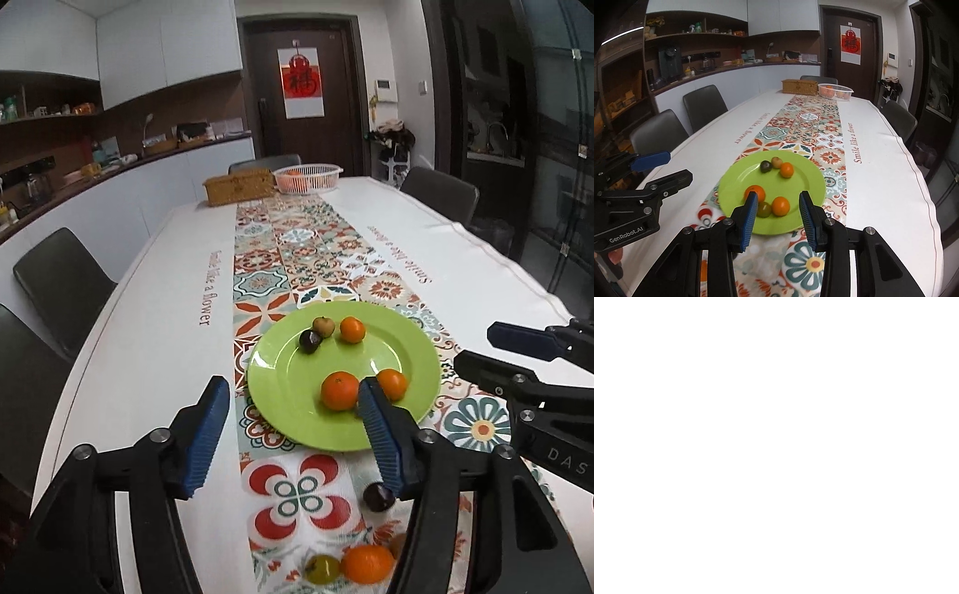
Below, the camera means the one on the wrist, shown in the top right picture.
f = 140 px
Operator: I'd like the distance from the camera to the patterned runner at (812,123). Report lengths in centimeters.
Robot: 53.7 cm.
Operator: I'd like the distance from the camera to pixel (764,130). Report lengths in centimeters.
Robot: 50.5 cm.
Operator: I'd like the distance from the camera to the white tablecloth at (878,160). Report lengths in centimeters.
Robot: 34.6 cm.
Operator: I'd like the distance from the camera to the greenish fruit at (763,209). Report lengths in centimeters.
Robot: 22.5 cm.
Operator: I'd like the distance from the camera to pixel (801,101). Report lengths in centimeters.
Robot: 79.4 cm.
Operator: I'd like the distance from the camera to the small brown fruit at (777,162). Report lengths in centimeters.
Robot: 31.9 cm.
